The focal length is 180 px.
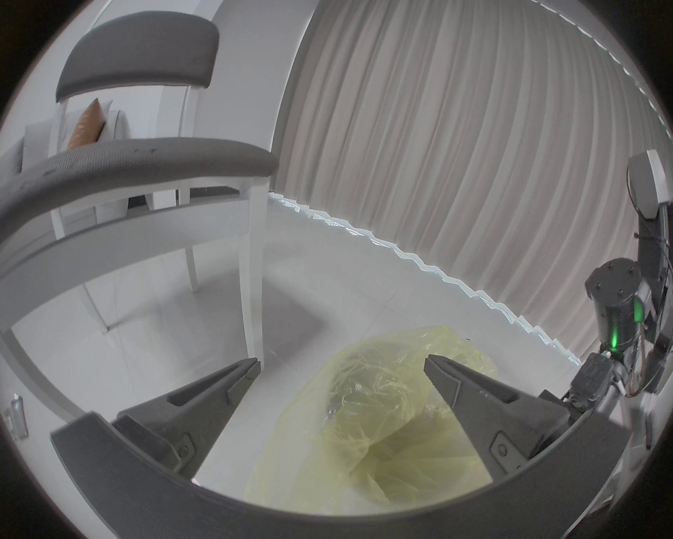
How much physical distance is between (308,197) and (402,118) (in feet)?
3.372

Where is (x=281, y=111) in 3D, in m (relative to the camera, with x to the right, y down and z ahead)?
(-0.576, -1.655, 1.464)

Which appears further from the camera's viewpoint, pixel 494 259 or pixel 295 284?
pixel 494 259

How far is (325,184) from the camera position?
58.49 inches

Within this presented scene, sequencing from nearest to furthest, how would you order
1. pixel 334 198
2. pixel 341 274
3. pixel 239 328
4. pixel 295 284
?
pixel 239 328
pixel 295 284
pixel 341 274
pixel 334 198

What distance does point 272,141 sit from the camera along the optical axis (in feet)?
5.361

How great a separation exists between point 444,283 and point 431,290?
21.0 centimetres

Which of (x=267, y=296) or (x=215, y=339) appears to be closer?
(x=215, y=339)

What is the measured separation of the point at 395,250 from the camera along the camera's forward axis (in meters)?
1.339

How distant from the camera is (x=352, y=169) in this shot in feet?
4.373

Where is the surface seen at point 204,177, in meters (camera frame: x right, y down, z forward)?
(-0.109, -0.077, 0.118)

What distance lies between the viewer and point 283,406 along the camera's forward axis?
331 mm

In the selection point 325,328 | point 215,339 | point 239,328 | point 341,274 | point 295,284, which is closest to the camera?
point 215,339

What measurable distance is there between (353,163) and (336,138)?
10.93 inches

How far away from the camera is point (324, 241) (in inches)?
45.04

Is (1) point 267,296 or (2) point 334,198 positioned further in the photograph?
(2) point 334,198

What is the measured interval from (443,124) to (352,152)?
27.29 inches

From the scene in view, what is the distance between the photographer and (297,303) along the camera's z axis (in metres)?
0.623

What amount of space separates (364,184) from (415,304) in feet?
3.184

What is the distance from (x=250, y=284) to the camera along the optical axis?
9.66 inches

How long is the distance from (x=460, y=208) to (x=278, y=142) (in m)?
1.794

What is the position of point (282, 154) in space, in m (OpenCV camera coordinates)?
(-0.558, -1.184, 1.620)

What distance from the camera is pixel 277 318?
54.3 centimetres
